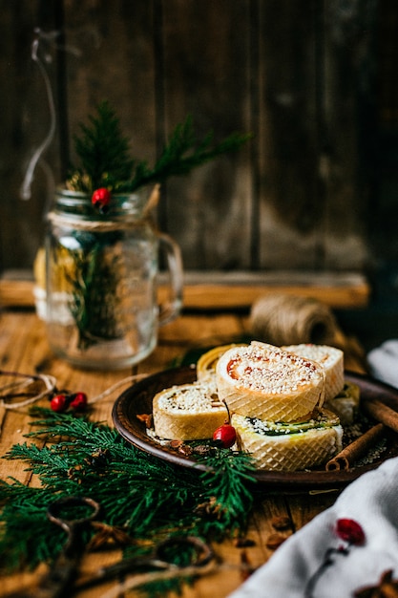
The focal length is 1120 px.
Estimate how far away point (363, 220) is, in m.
1.02
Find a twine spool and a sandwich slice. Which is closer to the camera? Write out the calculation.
Twine spool: at (292, 320), depth: about 87.6 cm
Sandwich slice: at (289, 440), depth: about 62.9 cm
Comparison: 62.9 < 87.6
Answer: sandwich slice
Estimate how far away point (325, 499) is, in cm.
63.9
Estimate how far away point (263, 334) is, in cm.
89.4
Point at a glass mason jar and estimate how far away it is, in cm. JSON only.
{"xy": [106, 280], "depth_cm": 79.6}
